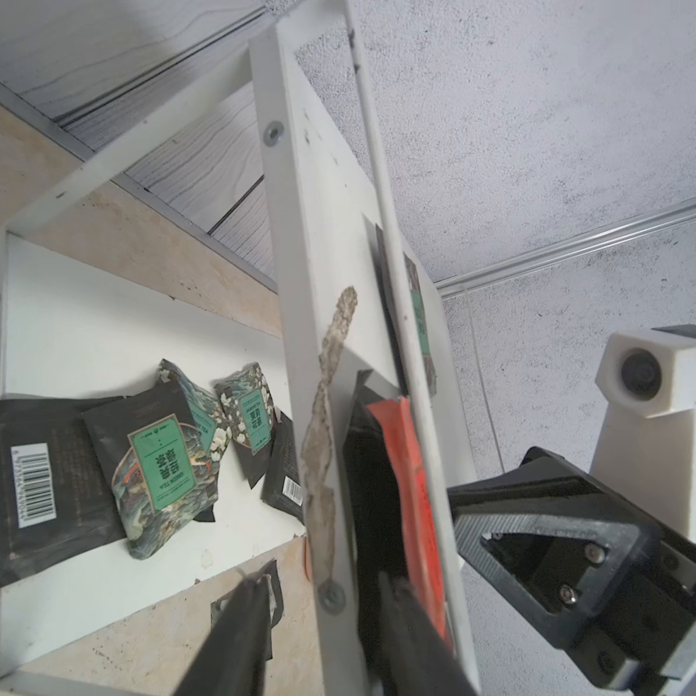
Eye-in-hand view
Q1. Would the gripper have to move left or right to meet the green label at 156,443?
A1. Left

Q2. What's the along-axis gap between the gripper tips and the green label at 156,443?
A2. Around 136 mm

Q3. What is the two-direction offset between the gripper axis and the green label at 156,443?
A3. 97 mm left / 61 mm down

